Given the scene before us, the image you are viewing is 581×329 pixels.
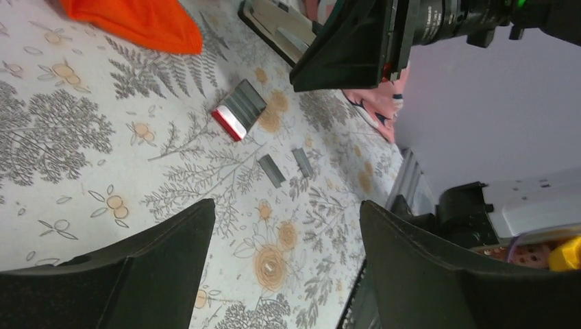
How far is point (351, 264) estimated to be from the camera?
379mm

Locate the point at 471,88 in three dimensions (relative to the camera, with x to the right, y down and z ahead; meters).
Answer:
(0.385, -0.171, 0.628)

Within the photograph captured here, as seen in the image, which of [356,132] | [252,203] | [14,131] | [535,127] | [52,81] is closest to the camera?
[14,131]

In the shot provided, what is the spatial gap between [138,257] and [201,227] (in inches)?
2.04

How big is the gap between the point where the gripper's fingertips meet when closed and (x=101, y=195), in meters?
0.128

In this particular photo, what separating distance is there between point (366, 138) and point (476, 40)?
10.44 inches

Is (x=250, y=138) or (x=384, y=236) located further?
(x=250, y=138)

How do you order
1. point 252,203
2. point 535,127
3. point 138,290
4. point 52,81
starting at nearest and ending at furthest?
point 138,290 → point 52,81 → point 252,203 → point 535,127

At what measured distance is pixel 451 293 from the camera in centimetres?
6.5

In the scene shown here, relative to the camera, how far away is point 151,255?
0.270ft

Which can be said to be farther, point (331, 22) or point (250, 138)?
point (250, 138)

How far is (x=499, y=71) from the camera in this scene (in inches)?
23.39

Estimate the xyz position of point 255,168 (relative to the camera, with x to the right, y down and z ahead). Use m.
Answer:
(-0.038, 0.001, 0.306)

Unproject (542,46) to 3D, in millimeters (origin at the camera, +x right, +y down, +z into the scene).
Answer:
(470, -228, 548)

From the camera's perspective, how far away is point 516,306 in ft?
0.164

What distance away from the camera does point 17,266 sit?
151mm

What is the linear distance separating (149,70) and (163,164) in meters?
0.085

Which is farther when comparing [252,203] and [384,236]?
[252,203]

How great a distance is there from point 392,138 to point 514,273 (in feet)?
2.011

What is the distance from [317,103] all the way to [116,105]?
0.298 metres

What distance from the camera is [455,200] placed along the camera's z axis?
422mm

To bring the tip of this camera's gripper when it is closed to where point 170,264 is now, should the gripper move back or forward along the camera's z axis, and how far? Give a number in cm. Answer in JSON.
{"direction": "back", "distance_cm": 5.4}

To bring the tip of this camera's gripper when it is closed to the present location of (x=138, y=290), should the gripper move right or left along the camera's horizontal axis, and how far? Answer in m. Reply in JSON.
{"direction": "left", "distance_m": 0.038}

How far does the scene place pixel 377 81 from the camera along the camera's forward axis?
27.8 cm

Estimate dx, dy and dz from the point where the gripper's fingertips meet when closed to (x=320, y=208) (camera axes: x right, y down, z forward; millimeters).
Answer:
(37, 32, 219)

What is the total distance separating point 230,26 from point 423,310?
36.2 cm

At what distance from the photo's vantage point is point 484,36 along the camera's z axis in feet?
0.979
